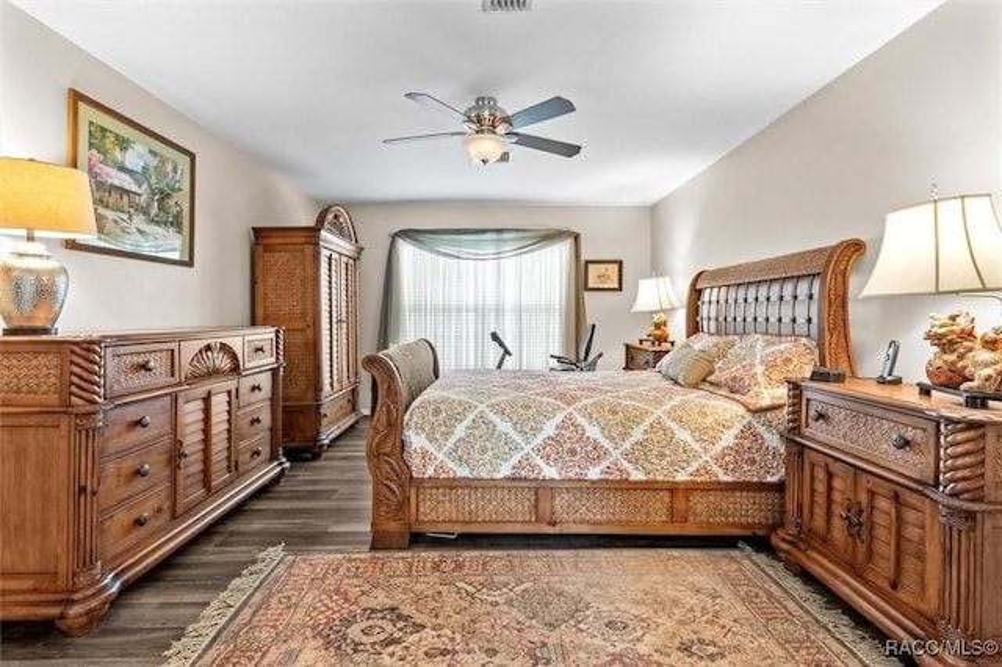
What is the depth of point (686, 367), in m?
3.023
